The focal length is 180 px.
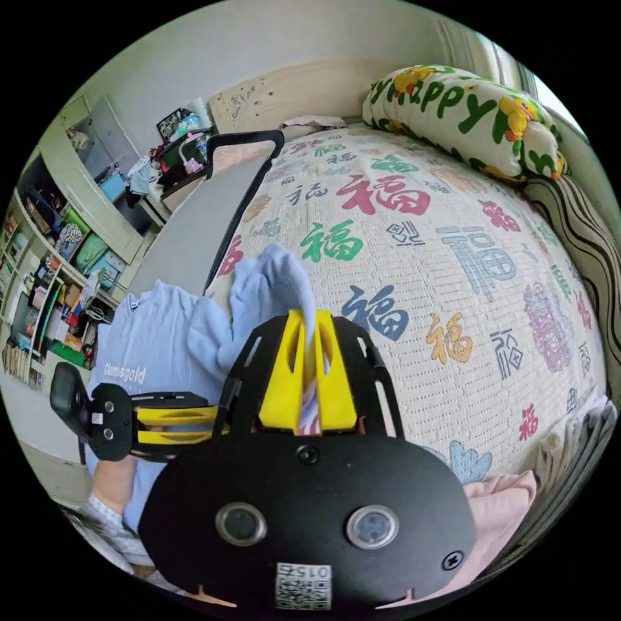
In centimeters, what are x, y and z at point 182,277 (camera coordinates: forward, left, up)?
(37.1, 31.4, 8.8)

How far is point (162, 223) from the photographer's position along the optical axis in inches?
54.79

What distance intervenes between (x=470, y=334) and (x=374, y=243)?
0.20 meters

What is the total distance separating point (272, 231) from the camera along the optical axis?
1.212ft

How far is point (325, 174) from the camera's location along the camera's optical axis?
1.510 ft

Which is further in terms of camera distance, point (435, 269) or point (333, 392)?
point (435, 269)

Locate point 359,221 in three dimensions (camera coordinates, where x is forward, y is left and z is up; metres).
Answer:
(0.315, -0.092, 0.177)

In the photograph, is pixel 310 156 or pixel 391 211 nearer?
pixel 391 211

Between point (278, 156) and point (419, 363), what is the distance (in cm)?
104.3

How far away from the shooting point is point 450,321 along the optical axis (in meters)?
0.20

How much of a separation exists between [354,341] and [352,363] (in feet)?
0.05

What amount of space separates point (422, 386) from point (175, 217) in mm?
1061

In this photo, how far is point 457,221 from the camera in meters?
0.27

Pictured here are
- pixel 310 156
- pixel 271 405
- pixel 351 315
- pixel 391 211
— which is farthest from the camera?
pixel 310 156

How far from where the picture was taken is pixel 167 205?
45.27 inches

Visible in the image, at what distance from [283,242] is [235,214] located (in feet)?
0.82

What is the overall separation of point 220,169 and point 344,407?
4.484ft

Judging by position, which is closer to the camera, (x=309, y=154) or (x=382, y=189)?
(x=382, y=189)

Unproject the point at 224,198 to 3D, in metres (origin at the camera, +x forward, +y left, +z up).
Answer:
(0.551, 0.323, 0.429)

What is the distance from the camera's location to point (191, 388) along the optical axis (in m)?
0.23

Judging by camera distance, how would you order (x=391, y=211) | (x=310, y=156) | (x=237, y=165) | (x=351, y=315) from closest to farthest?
(x=351, y=315) < (x=391, y=211) < (x=310, y=156) < (x=237, y=165)

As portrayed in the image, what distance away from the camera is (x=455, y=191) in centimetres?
32.1

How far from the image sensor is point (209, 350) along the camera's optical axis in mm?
248
